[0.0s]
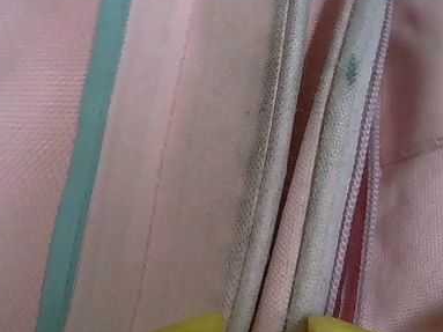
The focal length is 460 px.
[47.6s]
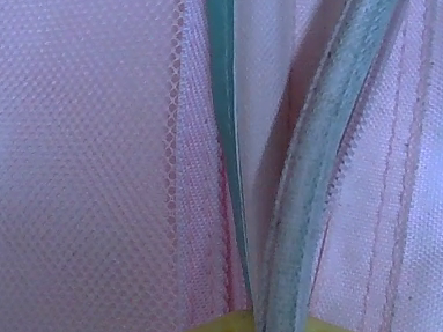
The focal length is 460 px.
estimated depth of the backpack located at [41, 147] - 0.104 m
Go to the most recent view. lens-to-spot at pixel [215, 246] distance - 0.099 m
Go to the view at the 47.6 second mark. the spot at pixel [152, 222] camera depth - 0.098 m
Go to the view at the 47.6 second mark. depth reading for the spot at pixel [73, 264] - 0.102 m
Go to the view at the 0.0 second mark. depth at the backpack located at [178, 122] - 0.125 m
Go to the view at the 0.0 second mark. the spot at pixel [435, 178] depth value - 0.106 m
